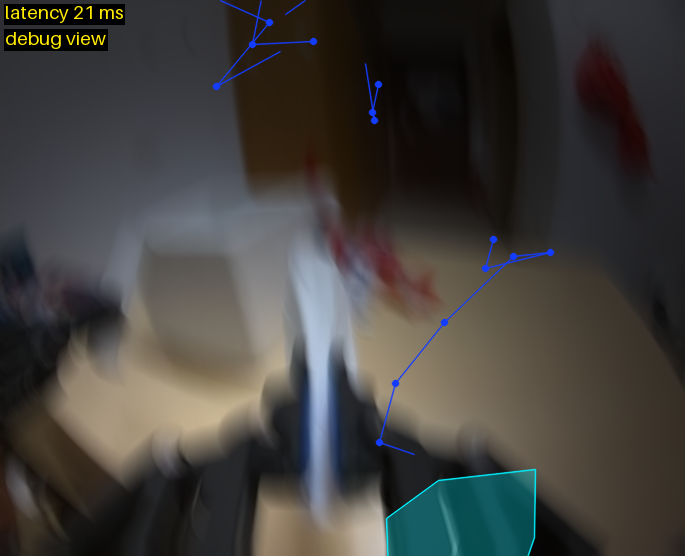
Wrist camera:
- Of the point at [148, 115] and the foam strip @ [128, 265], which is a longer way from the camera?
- The more distant is the point at [148, 115].
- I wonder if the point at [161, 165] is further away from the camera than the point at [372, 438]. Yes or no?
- yes
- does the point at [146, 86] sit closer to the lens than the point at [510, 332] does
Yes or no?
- no
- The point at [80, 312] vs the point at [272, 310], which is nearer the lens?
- The point at [80, 312] is closest.
